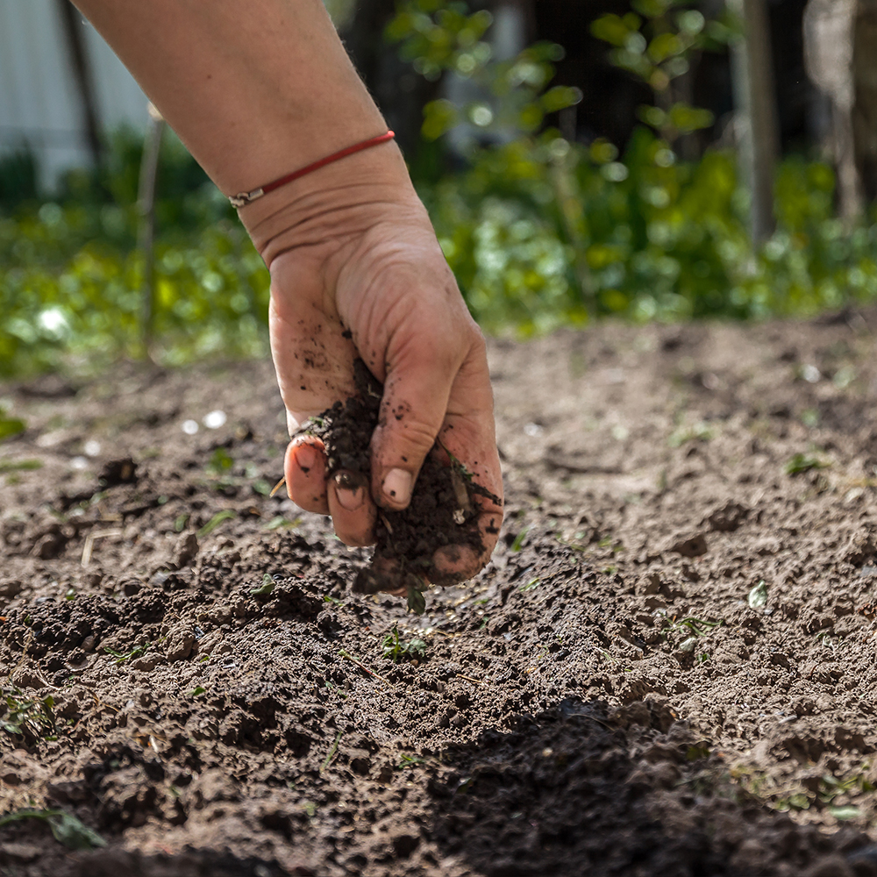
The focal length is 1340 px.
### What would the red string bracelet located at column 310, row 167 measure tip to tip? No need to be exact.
6 centimeters

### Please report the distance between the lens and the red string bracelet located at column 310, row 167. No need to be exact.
48 centimeters

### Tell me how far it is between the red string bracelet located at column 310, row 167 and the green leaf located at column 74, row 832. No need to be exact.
24 centimeters

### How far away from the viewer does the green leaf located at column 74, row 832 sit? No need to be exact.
41 centimeters

